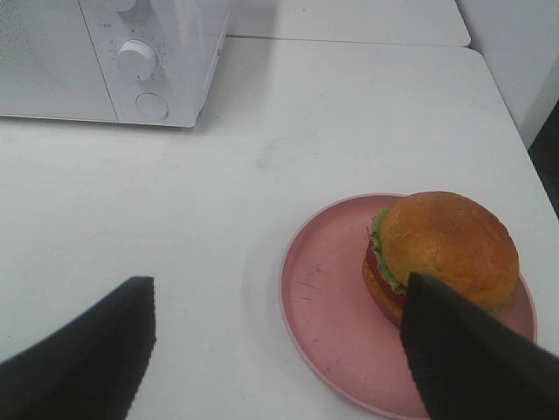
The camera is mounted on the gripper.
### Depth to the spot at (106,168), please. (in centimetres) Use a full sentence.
From where the picture was taken, the spot at (106,168) is about 50.0 centimetres away.

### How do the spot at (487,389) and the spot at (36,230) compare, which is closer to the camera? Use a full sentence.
Between the spot at (487,389) and the spot at (36,230), the one more in the foreground is the spot at (487,389).

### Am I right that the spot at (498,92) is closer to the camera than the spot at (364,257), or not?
No.

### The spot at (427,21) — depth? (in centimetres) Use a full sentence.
Looking through the camera, the spot at (427,21) is about 74.1 centimetres away.

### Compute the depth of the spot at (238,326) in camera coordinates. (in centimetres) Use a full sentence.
Seen from the camera, the spot at (238,326) lies at a depth of 37.3 centimetres.

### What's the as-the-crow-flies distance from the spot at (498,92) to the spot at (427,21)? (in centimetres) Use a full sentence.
The distance from the spot at (498,92) to the spot at (427,21) is 20.4 centimetres.

